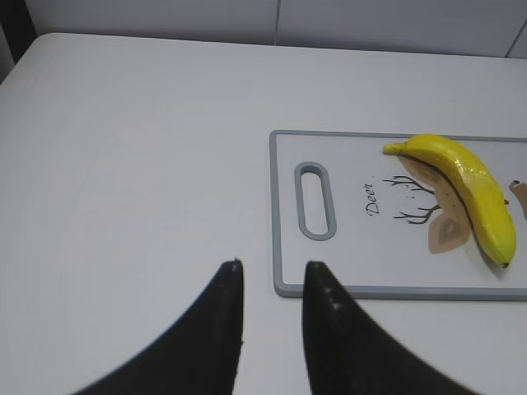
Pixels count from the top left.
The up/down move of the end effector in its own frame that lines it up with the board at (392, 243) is 13.0cm down.
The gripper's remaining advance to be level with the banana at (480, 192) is 29.8cm.
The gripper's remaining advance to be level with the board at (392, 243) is 27.2cm.
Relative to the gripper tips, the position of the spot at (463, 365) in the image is lower.
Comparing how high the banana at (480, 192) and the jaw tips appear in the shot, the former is higher.
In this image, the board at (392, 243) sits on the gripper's right.
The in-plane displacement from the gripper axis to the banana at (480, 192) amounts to 22.2cm to the right and 8.4cm down.
